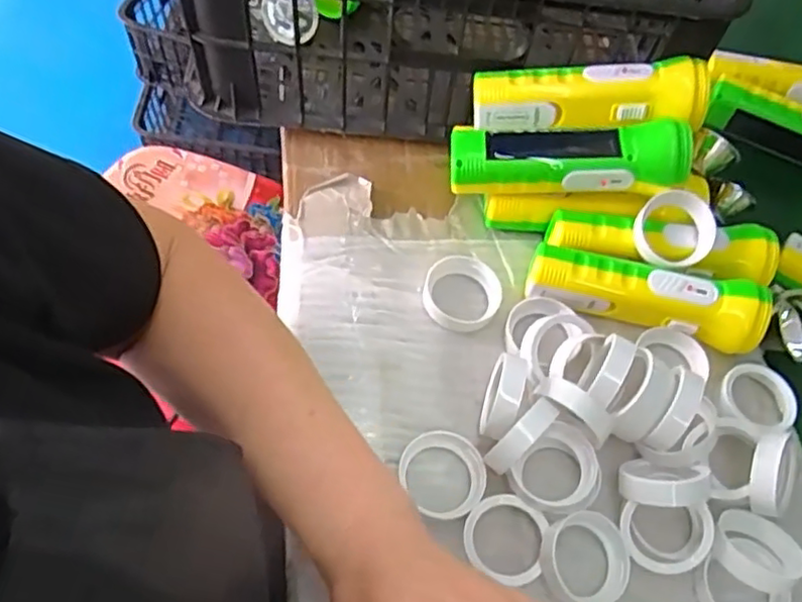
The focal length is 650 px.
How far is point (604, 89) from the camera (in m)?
0.43
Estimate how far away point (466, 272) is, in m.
0.45
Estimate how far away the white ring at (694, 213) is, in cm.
44.9
